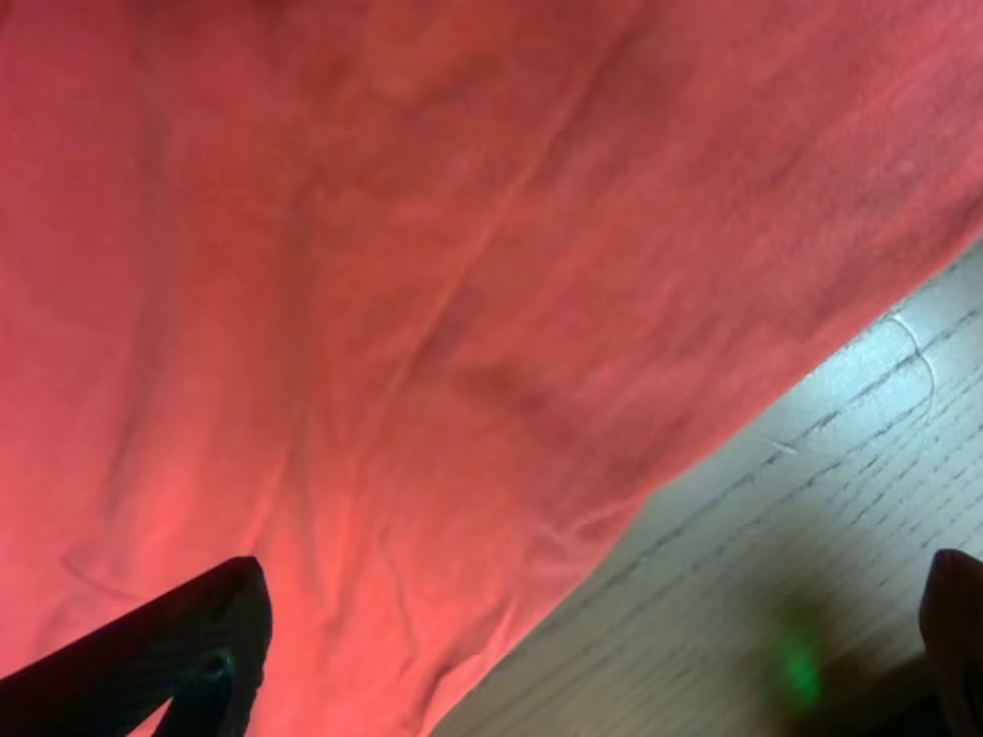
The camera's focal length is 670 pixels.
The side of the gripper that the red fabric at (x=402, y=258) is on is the left.
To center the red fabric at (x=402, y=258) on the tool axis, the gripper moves 2.0 inches left and 0.9 inches up.
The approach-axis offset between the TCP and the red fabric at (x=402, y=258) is 3.9 inches.
